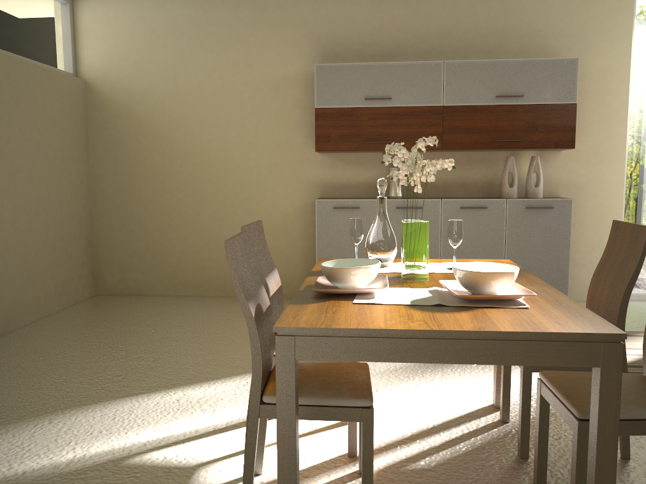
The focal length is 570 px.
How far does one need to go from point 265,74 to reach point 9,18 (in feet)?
7.26

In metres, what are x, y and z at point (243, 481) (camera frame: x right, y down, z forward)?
(-0.28, 0.85, 2.01)

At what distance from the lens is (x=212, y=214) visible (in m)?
5.74

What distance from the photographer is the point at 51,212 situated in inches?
201

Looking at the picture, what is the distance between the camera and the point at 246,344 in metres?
4.18

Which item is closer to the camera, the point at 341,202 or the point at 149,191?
the point at 341,202

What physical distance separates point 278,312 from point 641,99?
4.49m

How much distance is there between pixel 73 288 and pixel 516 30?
4.87 metres

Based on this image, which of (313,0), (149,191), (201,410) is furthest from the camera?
(149,191)

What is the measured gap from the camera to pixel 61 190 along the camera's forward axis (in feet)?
17.3

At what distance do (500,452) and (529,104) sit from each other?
346cm

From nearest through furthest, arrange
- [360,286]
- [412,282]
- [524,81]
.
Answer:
[360,286] < [412,282] < [524,81]

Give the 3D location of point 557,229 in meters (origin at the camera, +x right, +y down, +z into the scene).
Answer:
(2.11, -0.11, 5.11)

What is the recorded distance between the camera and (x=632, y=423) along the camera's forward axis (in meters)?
1.83

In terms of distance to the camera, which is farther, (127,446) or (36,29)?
(36,29)

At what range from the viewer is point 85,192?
569 cm

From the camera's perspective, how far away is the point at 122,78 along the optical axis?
566 centimetres

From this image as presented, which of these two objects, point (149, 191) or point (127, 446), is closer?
point (127, 446)

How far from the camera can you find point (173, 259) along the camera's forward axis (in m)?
5.83

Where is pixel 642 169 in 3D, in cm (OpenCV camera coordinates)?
(305, -70, 541)

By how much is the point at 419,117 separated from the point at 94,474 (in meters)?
3.91

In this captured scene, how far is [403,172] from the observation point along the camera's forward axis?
228 centimetres

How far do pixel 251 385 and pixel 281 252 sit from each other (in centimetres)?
377
